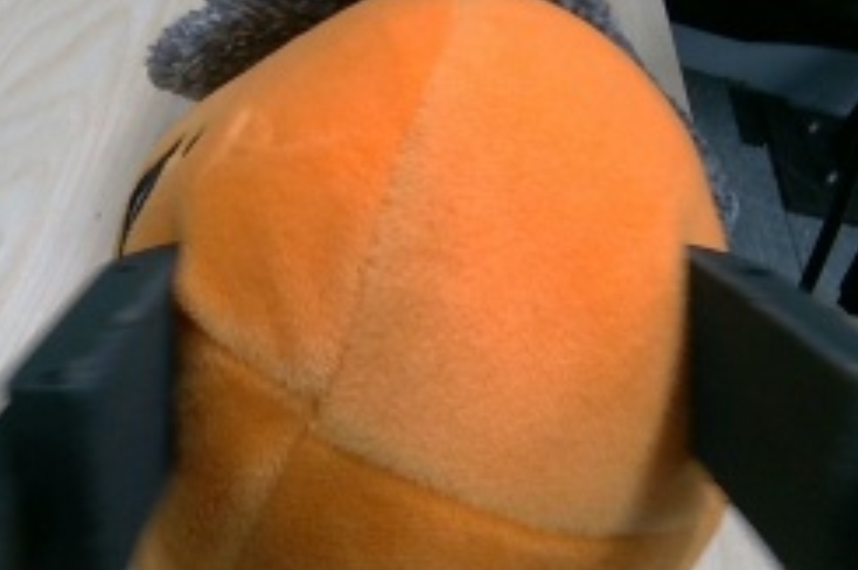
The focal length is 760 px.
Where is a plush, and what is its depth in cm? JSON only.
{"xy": [425, 187], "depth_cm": 8.4}
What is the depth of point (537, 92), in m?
0.091
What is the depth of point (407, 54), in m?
0.091
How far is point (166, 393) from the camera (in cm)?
8.4
